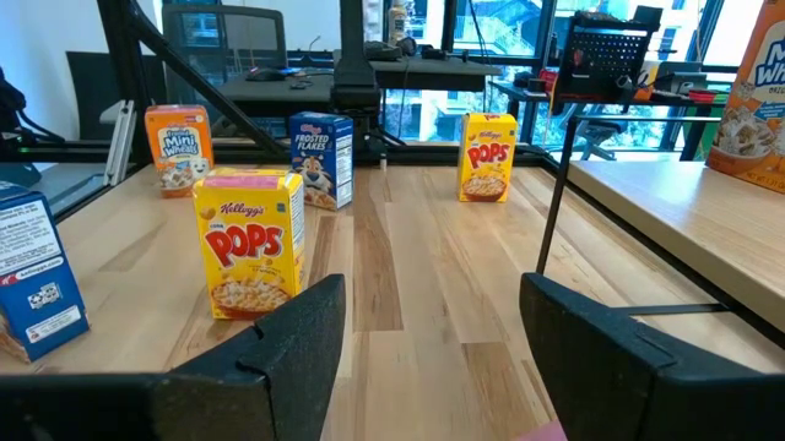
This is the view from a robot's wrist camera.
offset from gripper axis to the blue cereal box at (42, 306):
left 27 centimetres and down 10 centimetres
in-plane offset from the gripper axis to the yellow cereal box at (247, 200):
left 13 centimetres and down 3 centimetres
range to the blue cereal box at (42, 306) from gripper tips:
33 centimetres
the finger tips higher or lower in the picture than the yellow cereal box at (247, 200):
lower
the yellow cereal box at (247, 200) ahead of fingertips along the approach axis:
19 centimetres
